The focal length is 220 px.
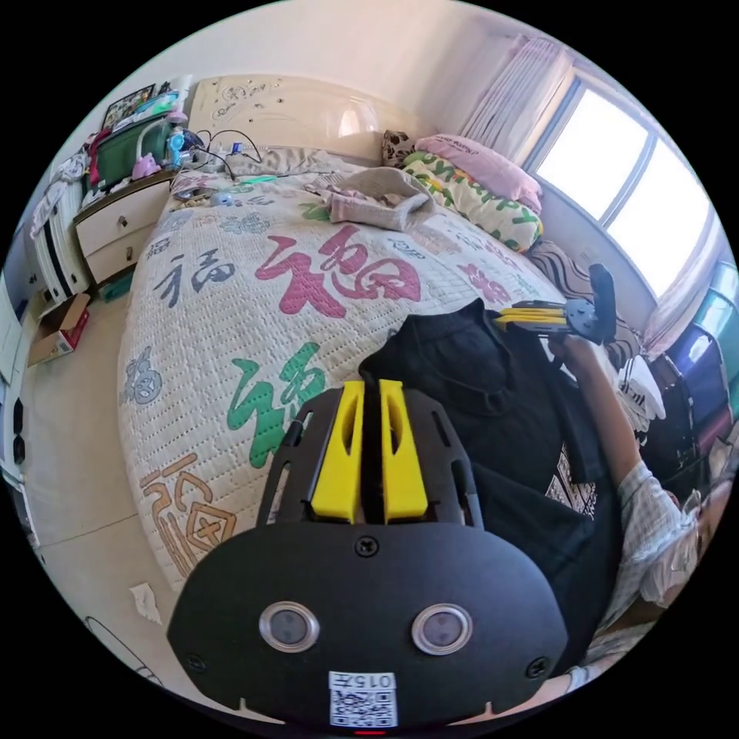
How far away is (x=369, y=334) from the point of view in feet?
0.908

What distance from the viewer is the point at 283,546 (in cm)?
4.5

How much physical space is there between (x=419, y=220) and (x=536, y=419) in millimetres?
567

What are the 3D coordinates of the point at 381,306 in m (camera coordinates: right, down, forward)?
(0.015, -0.103, 0.309)

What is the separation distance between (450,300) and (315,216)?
373 millimetres

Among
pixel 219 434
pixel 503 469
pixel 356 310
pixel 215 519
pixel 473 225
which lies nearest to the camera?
pixel 215 519

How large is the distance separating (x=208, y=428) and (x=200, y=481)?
0.051 meters

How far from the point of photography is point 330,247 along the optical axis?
366mm

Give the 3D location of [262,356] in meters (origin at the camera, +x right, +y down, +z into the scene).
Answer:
(-0.121, -0.023, 0.222)

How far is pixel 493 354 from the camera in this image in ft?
1.024

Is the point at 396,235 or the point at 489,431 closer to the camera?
the point at 489,431

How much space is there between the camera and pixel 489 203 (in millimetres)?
950

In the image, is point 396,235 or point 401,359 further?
point 396,235

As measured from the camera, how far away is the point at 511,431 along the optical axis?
248mm

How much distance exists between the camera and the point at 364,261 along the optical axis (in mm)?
363

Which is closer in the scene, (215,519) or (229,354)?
(215,519)

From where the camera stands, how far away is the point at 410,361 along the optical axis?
9.73 inches

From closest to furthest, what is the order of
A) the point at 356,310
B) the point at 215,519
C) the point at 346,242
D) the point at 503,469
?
the point at 215,519, the point at 503,469, the point at 356,310, the point at 346,242

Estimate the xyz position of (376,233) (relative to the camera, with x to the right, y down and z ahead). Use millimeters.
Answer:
(11, -328, 433)

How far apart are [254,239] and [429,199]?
49.3 cm

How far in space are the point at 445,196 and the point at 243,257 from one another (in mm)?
1328

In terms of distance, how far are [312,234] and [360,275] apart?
16.6 cm

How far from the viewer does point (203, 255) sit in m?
0.275
